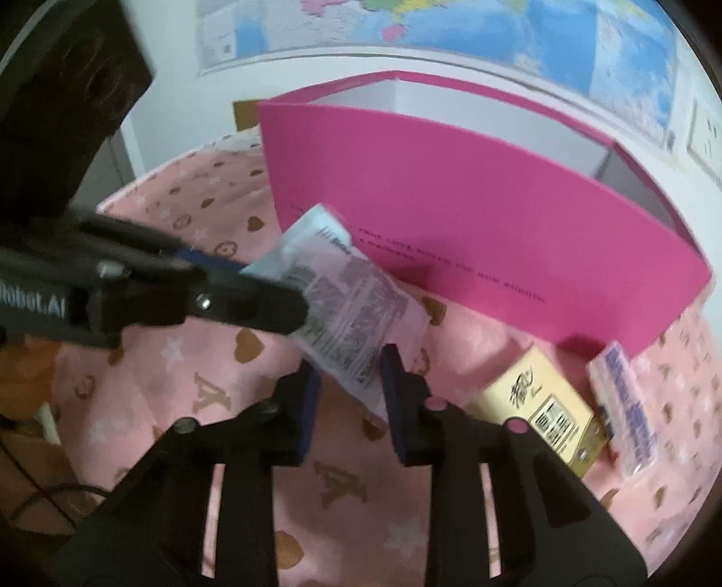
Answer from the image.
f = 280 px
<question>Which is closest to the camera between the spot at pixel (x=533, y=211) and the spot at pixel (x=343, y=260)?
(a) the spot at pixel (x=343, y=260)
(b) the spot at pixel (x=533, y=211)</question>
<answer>b</answer>
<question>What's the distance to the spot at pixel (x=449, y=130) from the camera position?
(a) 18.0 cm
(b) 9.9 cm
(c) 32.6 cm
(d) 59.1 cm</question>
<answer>b</answer>
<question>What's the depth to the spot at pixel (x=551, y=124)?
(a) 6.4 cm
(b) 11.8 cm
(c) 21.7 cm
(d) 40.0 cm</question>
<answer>c</answer>
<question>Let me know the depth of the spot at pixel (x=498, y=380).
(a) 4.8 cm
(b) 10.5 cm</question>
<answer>b</answer>
